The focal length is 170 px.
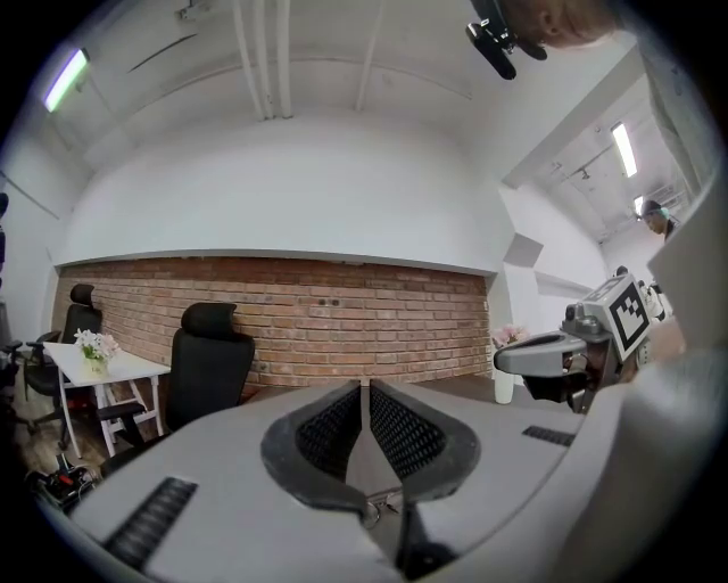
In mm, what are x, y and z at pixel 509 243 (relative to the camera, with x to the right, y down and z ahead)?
(961, -324, 947)

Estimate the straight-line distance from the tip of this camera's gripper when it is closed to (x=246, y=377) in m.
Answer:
0.803

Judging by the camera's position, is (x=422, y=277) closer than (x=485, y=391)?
No

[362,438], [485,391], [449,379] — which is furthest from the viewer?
[449,379]

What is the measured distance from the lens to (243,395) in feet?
2.317

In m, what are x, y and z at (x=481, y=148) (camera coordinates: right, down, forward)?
(1.035, -1.287, 1.109)

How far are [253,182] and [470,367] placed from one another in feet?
6.066

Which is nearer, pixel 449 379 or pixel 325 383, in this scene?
pixel 325 383

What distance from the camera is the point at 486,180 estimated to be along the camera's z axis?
1090mm

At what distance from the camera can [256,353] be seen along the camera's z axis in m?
0.783

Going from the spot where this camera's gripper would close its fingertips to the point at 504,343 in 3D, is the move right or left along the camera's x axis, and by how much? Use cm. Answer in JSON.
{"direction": "right", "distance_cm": 50.1}

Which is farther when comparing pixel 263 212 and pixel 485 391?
pixel 263 212

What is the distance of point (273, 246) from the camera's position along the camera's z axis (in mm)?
798

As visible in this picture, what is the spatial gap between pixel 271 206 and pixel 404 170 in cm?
95.4

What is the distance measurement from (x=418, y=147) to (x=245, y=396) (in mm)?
2199

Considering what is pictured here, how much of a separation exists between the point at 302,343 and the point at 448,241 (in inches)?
41.33

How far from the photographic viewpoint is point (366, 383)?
85.3 centimetres

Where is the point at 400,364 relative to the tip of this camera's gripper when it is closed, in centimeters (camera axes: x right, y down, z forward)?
(18.3, 36.4, 80.3)

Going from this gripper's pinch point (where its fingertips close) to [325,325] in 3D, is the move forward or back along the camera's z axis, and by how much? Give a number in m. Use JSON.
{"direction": "forward", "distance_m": 0.781}

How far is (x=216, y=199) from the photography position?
0.792 m

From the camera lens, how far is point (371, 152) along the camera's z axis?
43.25 inches

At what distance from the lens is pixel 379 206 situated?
0.969 metres

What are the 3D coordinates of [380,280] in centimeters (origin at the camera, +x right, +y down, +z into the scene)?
(8.0, -6.1, 101.1)

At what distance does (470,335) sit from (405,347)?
491 mm

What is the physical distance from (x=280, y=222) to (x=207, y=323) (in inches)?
25.12

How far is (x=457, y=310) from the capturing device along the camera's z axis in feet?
3.502

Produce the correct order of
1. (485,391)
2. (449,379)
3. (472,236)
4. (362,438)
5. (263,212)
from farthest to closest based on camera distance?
1. (472,236)
2. (449,379)
3. (263,212)
4. (485,391)
5. (362,438)
